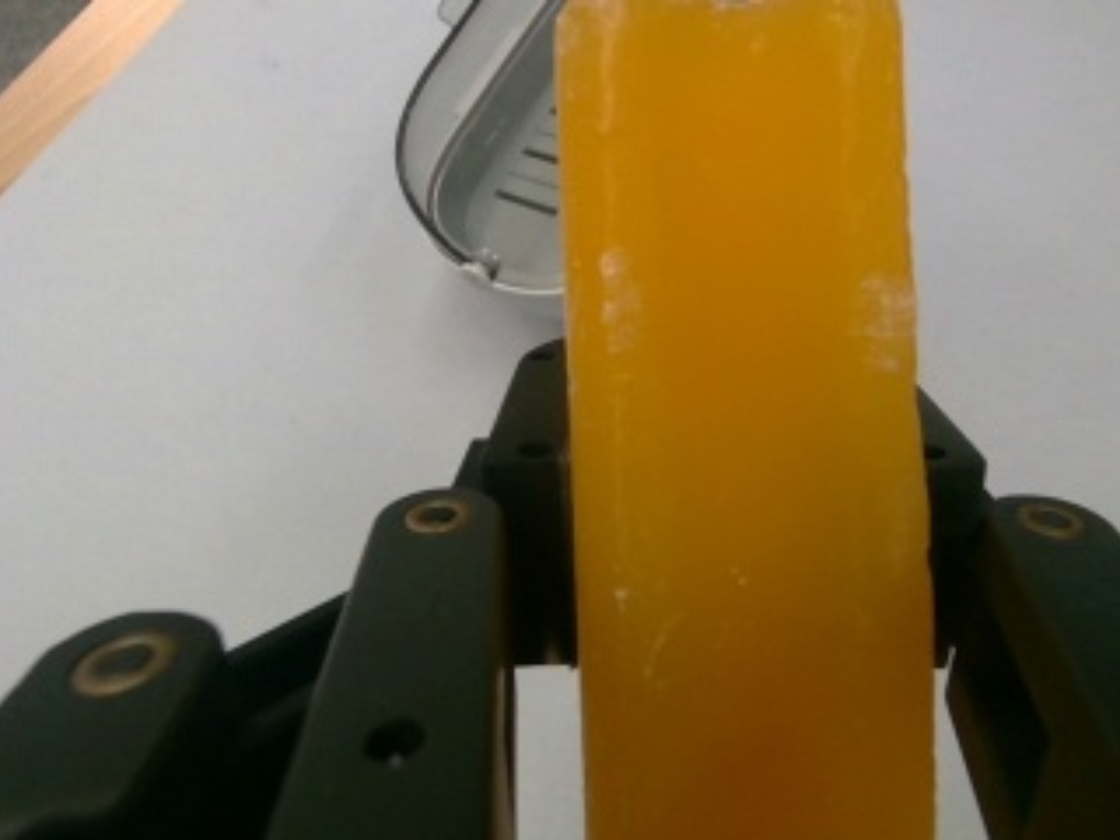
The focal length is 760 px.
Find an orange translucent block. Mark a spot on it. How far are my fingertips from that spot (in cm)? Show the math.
Where the fingertips would meet: pixel (684, 387), depth ≈ 10.8 cm
Orange translucent block: pixel (750, 505), depth ≈ 7.4 cm
Forward = object depth − fingertip depth = 7.4 − 10.8 = -3.4 cm
Right of the fingertips ≈ 0.5 cm
Down from the fingertips ≈ 1.3 cm
Distance = √(forward² + right² + down²) = √((-3.4)² + 0.5² + 1.3²) = 3.7 cm
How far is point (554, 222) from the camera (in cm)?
21.5
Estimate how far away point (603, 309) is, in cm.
7.5
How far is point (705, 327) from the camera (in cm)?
7.5
